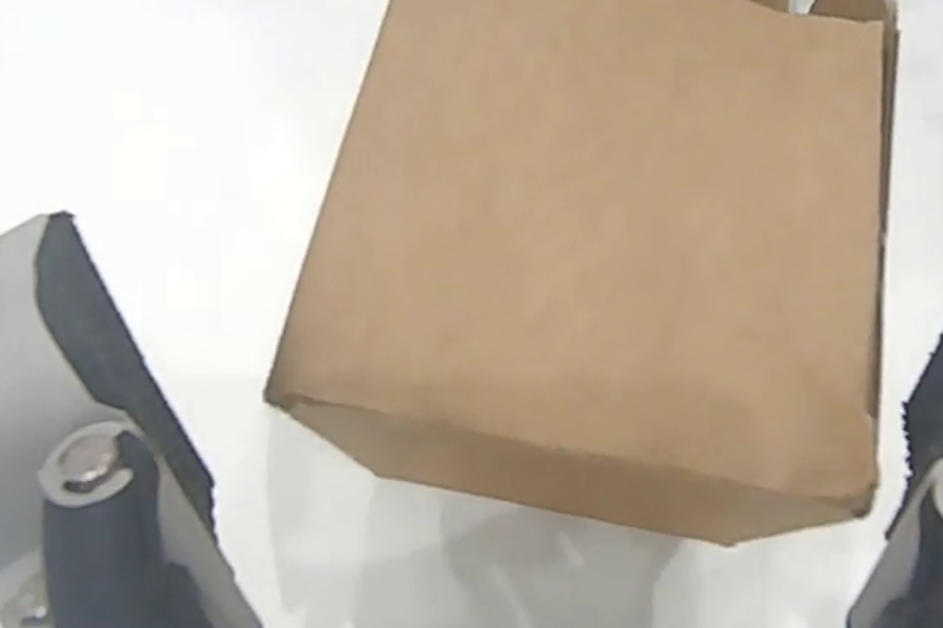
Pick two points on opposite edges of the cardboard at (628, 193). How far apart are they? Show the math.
Actual size ≈ 7.9 cm
Endpoints: (346, 136), (882, 246)
Size in pixels = sqrt((882 - 346)^2 + (246 - 136)^2) = 547 px
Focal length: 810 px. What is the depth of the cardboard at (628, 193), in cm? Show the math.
Distance from the camera = focal length * actual size / size in pixels = 810 * 7.9 / 547 = 11.7 cm
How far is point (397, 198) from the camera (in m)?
0.11
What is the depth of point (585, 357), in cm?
10.6
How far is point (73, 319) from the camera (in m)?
0.09
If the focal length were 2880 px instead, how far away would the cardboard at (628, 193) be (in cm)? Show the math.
Distance from the camera = focal length * actual size / size in pixels = 2880 * 7.9 / 547 = 41.6 cm
